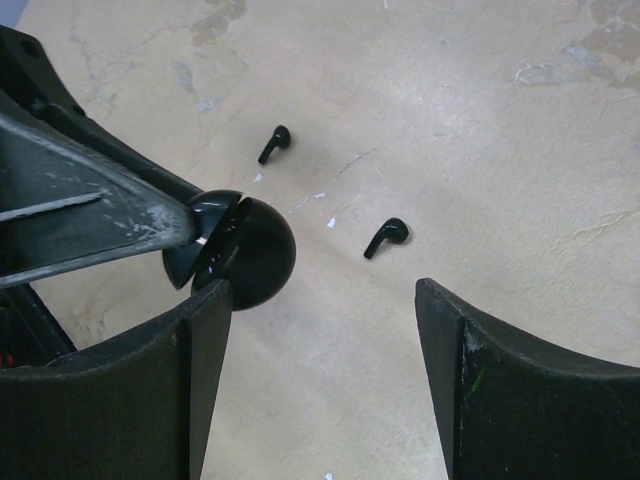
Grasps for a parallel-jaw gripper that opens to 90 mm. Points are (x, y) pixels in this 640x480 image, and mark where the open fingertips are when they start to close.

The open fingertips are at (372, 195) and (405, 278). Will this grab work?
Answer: Yes

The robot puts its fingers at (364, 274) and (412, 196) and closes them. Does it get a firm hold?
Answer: No

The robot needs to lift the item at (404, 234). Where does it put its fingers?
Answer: [[372, 206], [404, 269]]

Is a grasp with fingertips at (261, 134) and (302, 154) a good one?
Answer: Yes

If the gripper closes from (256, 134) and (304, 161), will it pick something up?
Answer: Yes

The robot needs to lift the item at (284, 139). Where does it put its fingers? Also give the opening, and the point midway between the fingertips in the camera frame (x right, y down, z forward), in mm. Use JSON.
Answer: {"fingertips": [[262, 138], [293, 161]], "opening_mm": 34, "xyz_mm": [-36, -70, 289]}

